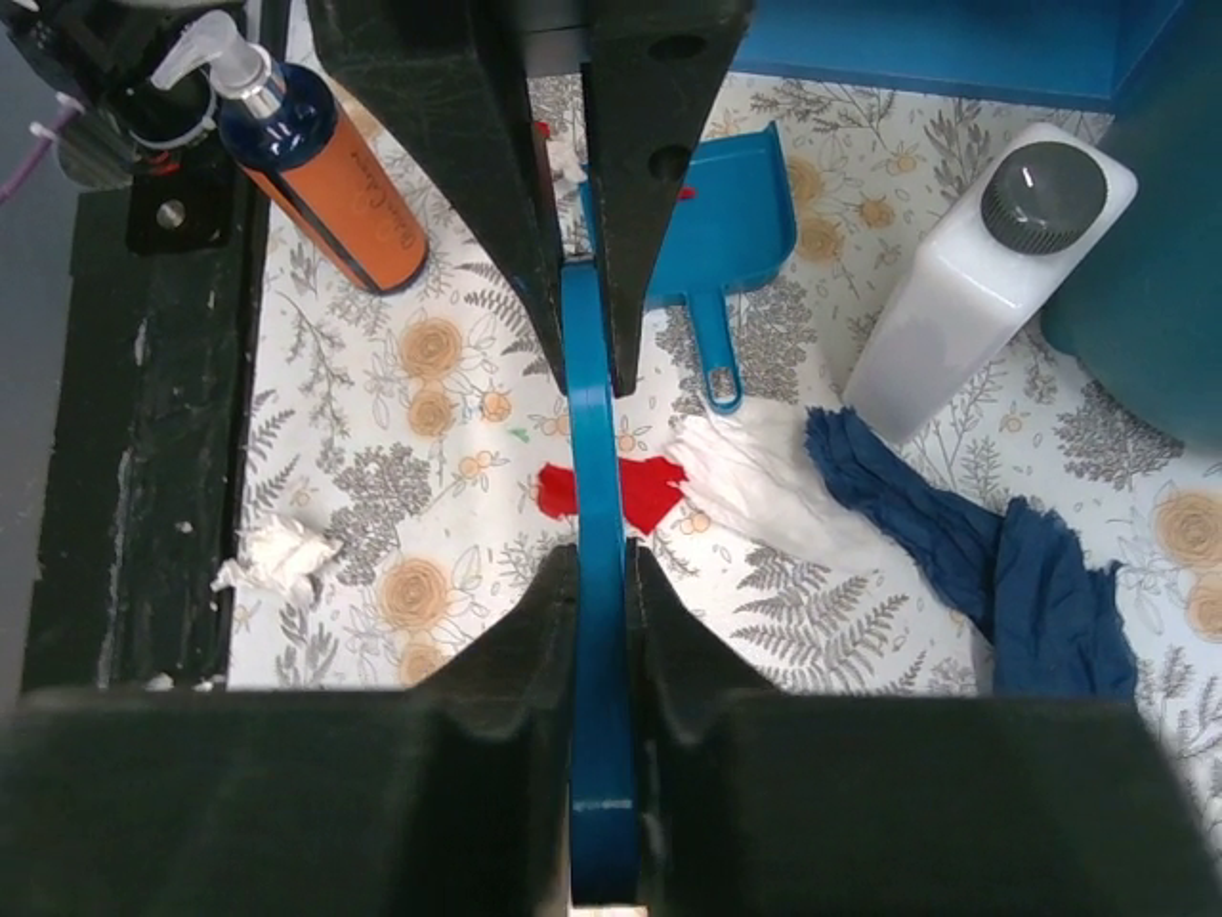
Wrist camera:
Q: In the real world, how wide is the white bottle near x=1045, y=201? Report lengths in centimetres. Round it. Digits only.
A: 4
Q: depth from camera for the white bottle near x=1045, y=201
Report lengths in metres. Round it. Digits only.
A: 0.24
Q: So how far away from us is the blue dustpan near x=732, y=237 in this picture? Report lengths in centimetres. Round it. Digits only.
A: 44
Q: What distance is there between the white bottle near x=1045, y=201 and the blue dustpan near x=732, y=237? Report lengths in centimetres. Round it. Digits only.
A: 22
